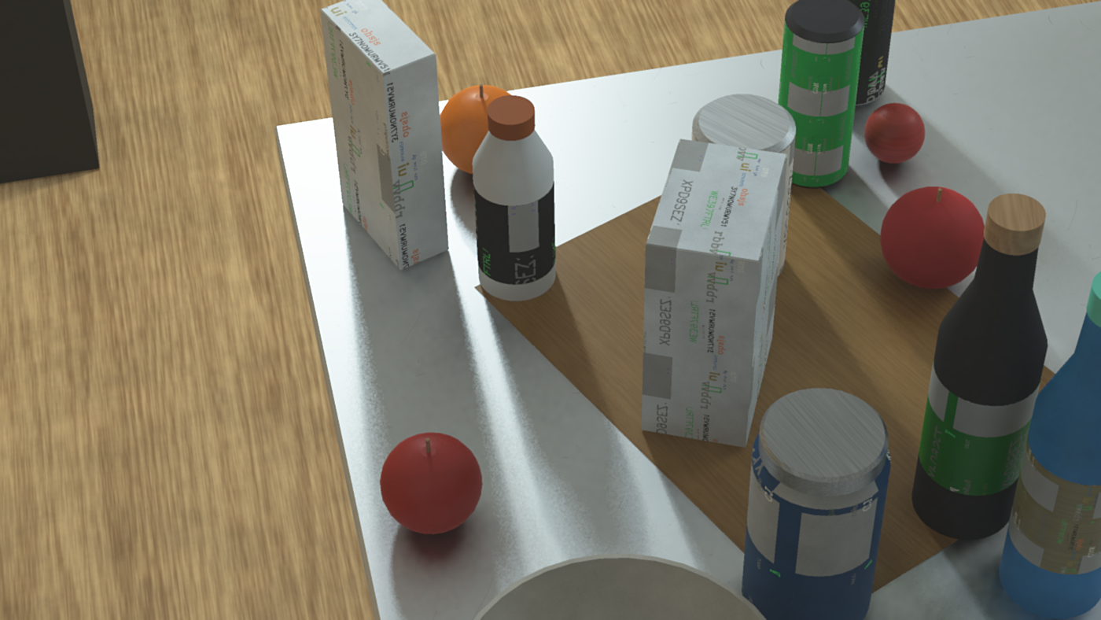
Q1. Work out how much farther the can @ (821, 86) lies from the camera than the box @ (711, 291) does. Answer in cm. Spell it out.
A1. Nineteen centimetres.

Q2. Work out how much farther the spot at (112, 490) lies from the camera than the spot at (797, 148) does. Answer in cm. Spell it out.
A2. Eighty-six centimetres.

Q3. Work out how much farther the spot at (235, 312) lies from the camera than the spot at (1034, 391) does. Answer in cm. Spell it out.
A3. One hundred thirty-four centimetres.

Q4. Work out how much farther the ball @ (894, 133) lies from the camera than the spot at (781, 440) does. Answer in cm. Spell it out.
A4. Thirty-five centimetres.

